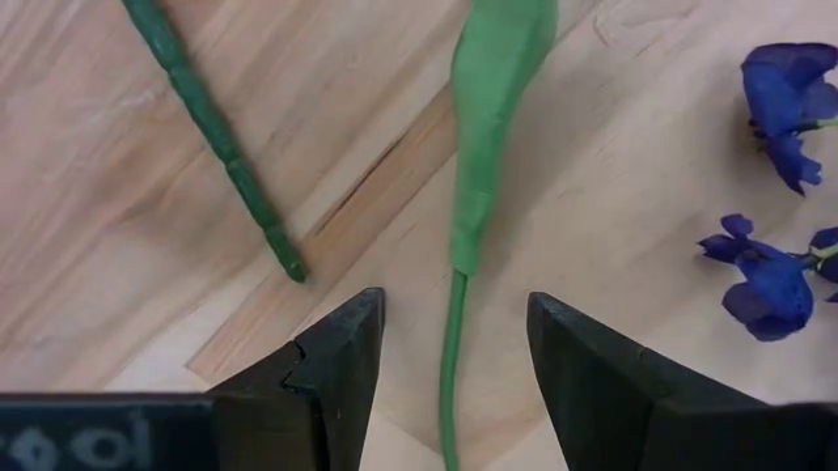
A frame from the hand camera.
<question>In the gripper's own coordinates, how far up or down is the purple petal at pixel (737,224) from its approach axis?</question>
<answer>Up: 1.0 inches.</answer>
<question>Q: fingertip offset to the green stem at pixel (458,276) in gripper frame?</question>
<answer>Left: 0.0 inches / up: 0.4 inches / forward: 0.1 inches.</answer>
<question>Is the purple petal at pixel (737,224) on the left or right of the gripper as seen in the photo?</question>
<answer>Right.</answer>
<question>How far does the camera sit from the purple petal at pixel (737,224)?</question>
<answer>3.8 inches.</answer>
